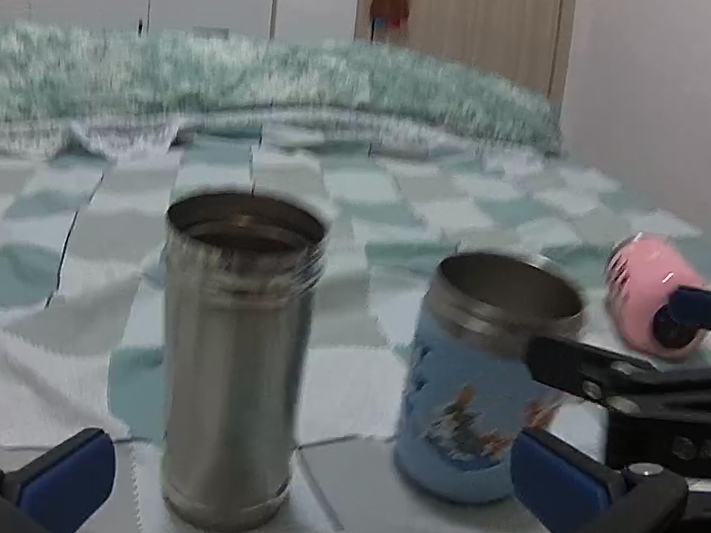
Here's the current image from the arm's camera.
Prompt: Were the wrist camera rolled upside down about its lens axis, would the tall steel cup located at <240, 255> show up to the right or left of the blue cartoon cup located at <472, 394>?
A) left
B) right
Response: B

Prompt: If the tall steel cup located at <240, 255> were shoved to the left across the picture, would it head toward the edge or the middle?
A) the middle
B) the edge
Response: B

